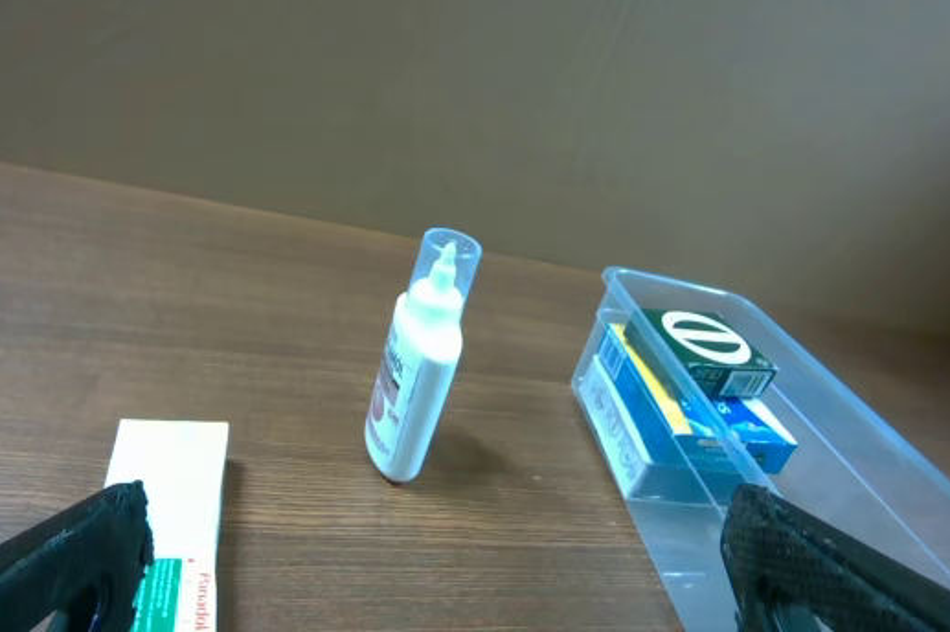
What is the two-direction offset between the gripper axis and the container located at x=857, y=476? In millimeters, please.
right: 245 and down: 173

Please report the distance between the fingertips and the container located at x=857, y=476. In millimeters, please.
359

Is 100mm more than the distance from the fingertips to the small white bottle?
no

